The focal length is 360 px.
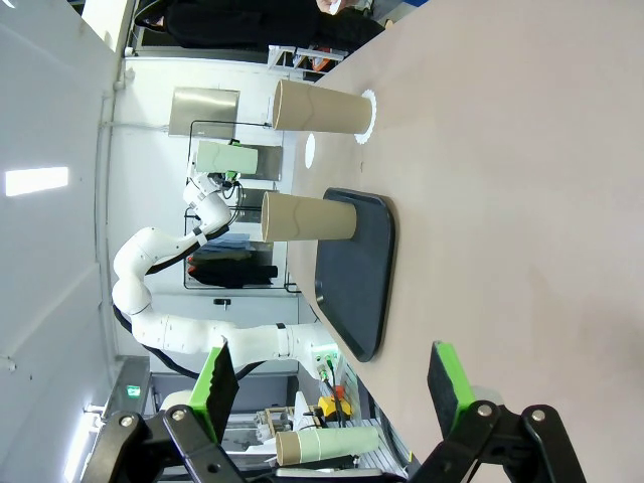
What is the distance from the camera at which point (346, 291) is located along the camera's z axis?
662 mm

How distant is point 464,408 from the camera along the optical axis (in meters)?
0.097

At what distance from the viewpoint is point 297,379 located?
17.012ft

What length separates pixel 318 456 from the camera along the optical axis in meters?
0.763

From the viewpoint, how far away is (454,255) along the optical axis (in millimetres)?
371

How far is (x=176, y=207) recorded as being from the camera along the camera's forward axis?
4.025 meters

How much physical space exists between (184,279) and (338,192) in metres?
3.998

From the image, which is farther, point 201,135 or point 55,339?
point 201,135

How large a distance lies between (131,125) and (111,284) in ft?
6.282

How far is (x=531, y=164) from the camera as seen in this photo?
26.5 centimetres

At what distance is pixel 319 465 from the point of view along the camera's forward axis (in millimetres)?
775

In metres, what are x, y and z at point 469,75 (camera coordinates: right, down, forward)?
(0.154, -0.188, 0.335)

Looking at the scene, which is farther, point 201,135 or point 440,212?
point 201,135

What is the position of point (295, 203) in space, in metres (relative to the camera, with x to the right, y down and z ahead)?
(-0.048, -0.081, 0.595)

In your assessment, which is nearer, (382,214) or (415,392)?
(415,392)

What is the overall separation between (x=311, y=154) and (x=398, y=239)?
0.534m

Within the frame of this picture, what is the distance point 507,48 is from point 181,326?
1029 mm

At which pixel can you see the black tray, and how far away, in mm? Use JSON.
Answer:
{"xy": [357, 273], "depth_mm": 616}
